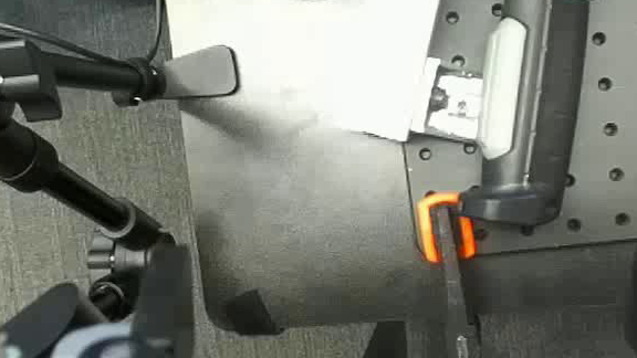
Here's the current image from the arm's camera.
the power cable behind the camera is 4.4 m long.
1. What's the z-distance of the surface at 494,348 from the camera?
About 48.3in
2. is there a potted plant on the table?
no, there isn't one
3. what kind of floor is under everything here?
it looks like a grey, textured carpet.
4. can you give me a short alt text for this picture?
a top-down view of a dark table with an orange-and-black clamp at its edge and black jointed arms to the left.
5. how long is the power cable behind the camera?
the power cable behind the camera is 4.4 m long.
